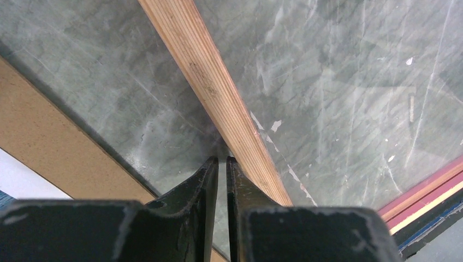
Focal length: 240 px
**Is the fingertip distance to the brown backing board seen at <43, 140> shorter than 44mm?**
no

